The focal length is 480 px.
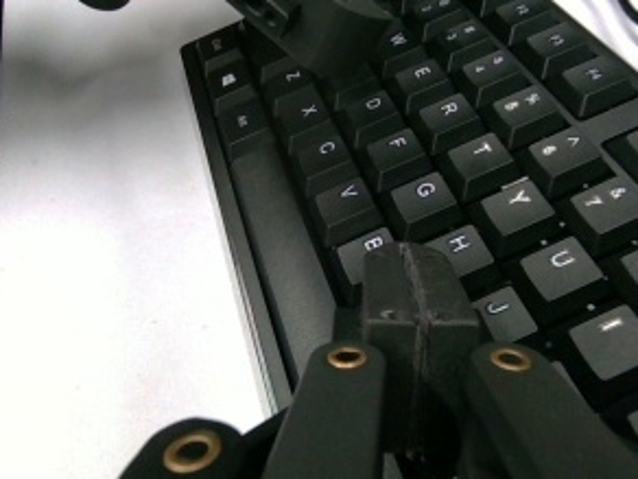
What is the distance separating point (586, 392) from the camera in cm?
9.4

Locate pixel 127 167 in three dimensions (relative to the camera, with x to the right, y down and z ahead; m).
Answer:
(-0.073, -0.028, 0.188)

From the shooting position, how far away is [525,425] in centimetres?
5.2

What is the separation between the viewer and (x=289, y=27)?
0.425ft

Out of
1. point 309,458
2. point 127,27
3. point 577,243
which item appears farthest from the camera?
point 127,27

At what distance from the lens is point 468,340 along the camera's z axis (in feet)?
0.22

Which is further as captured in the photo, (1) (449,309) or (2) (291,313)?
(2) (291,313)

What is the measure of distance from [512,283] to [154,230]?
0.389 ft

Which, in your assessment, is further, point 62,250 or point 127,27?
point 127,27

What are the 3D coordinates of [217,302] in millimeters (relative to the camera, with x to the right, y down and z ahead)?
(-30, 19, 147)

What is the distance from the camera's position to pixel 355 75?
0.519 feet

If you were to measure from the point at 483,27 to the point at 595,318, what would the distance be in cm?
10.9

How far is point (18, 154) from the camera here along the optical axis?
210mm

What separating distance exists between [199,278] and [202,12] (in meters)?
0.15

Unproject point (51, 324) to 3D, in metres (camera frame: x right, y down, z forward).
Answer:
(-0.085, 0.027, 0.158)

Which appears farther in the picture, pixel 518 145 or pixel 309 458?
pixel 518 145

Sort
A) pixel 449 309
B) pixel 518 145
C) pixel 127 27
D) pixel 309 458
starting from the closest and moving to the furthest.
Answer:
pixel 309 458 < pixel 449 309 < pixel 518 145 < pixel 127 27

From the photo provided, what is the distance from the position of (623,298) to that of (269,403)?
0.09 metres

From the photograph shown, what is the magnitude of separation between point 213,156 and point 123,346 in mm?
66

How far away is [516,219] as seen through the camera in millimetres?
113

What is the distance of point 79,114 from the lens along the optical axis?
21.4cm

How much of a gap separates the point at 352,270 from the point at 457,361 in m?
0.05

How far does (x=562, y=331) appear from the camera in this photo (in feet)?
0.32
